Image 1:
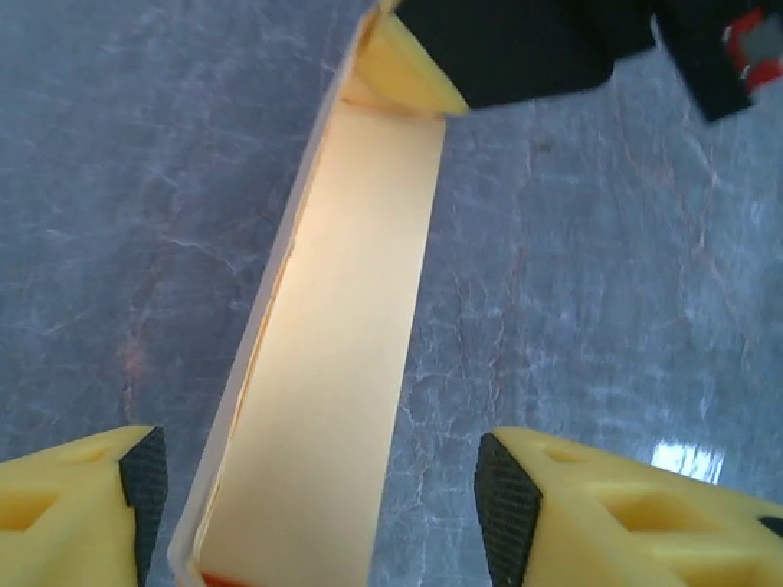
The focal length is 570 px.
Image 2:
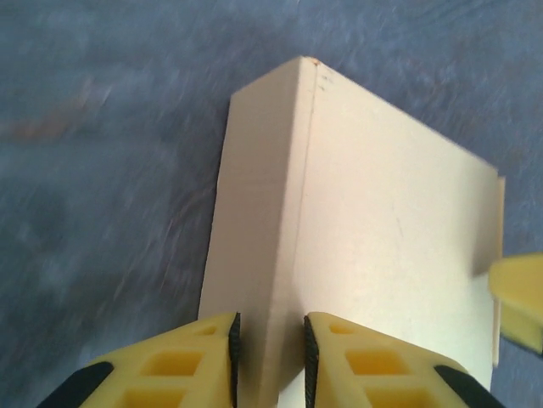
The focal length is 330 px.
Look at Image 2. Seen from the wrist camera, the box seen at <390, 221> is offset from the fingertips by 4.3 centimetres right.
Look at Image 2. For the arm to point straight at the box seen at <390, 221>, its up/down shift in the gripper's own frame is 1.4 centimetres up.
